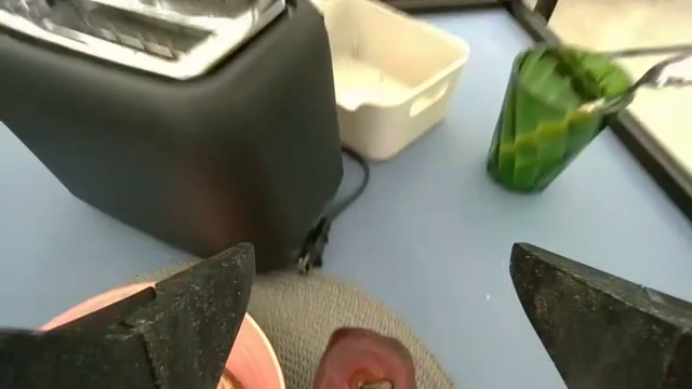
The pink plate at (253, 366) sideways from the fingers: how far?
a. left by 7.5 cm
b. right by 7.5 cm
a
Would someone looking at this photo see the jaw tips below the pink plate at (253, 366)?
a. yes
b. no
b
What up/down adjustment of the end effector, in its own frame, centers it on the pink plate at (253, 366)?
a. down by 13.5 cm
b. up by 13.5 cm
a
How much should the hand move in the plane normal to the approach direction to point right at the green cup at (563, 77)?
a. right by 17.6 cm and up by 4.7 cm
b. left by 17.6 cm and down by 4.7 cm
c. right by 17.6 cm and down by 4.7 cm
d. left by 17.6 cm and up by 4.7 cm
a
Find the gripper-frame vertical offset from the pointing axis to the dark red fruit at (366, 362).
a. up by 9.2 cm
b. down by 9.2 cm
b
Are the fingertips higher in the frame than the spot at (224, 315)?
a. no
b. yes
b
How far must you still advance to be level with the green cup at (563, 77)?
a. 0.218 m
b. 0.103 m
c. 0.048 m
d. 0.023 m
a
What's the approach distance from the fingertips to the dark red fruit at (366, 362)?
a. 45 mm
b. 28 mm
a
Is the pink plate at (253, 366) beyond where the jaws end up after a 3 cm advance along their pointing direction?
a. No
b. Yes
b
